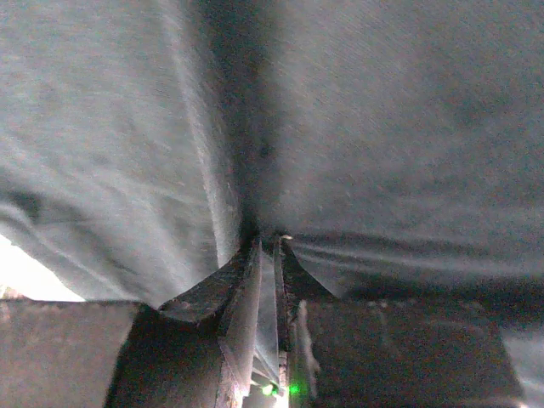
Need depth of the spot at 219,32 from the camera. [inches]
3.4 inches from the camera.
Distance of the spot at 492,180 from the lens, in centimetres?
It's roughly 8.7 centimetres from the lens.
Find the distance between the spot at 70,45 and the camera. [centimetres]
11.0 centimetres or so.
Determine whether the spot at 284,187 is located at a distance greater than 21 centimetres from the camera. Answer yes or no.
No
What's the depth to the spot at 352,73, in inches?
It's 3.2 inches away.
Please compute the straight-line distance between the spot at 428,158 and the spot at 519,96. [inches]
The distance is about 1.0 inches.
